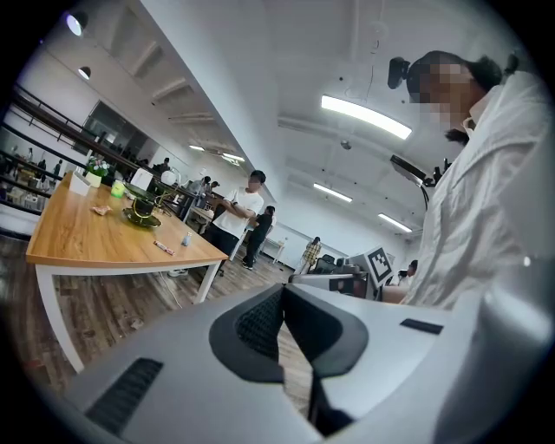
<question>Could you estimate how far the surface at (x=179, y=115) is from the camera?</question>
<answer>144.1 inches</answer>
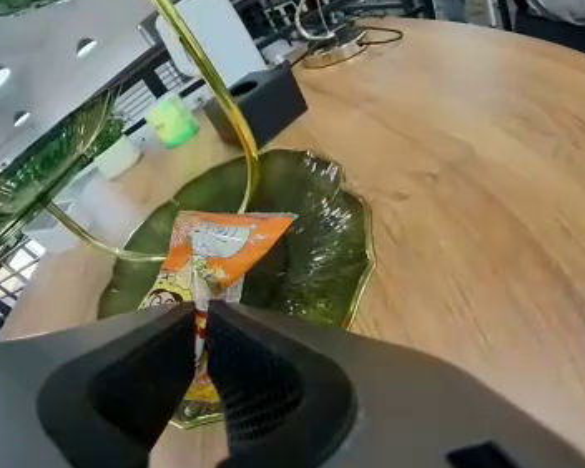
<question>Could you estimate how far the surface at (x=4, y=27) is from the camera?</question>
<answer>51.5 inches</answer>
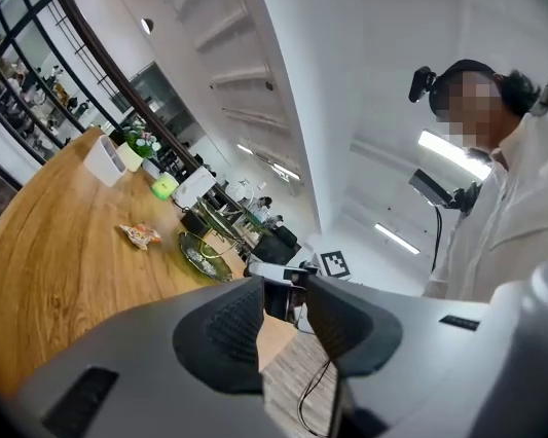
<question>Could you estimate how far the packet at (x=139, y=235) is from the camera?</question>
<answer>12.4 inches</answer>
